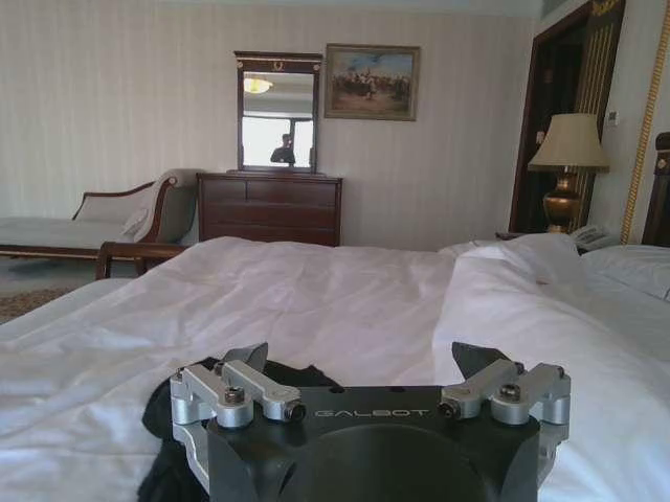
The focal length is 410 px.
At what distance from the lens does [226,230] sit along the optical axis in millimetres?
3304

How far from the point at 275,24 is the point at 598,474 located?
12.532ft

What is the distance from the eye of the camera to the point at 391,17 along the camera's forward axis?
3.382 metres

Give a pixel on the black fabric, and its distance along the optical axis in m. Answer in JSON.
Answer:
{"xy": [305, 374], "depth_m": 0.693}

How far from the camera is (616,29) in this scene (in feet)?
7.708

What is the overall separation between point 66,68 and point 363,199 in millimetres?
2777

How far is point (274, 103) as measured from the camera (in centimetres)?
350.8

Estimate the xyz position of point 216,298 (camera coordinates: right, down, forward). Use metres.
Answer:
(-0.314, 0.108, 1.072)

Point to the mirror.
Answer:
(281, 116)

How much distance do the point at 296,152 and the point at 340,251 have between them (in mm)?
2127

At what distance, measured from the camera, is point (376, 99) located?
3517 mm

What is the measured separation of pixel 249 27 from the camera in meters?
3.404

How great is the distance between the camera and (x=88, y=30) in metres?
3.420

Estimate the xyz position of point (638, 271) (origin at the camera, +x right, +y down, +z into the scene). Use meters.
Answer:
(1.123, 0.053, 1.527)

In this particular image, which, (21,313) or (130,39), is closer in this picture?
(21,313)

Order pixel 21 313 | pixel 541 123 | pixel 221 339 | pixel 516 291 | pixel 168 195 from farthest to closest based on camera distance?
pixel 541 123 → pixel 168 195 → pixel 21 313 → pixel 221 339 → pixel 516 291

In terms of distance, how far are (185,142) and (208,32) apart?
0.924m

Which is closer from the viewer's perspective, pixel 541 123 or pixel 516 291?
pixel 516 291

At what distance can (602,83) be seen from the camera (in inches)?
96.04
